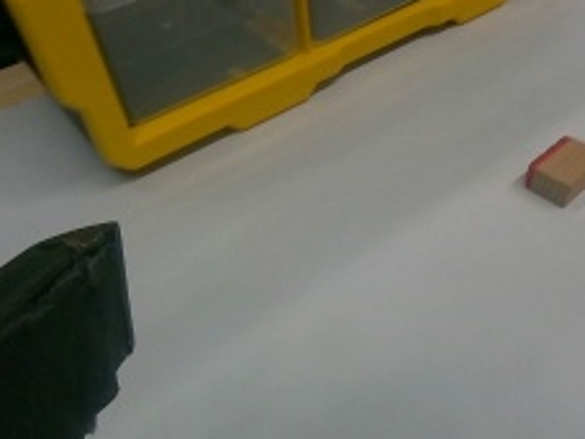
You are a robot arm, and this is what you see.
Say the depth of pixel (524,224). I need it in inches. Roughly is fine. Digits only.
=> 10
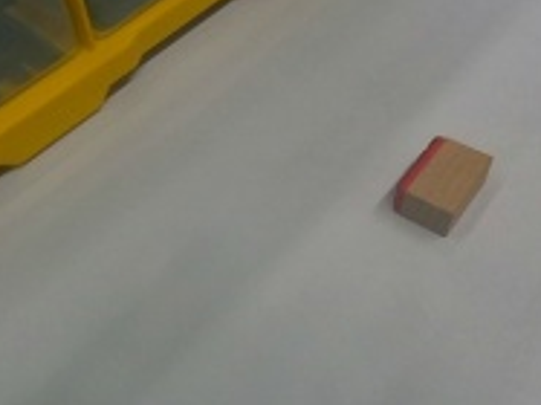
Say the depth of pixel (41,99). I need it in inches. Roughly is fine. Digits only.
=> 11
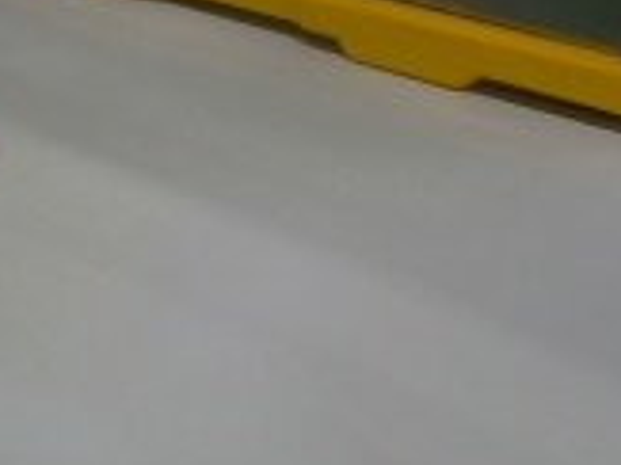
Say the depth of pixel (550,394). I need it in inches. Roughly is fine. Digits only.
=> 8
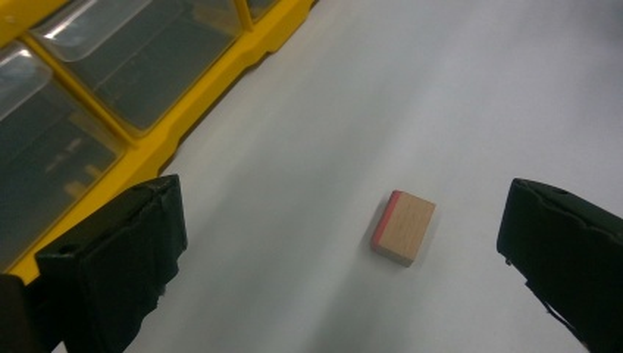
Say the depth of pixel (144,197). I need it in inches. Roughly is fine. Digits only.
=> 3
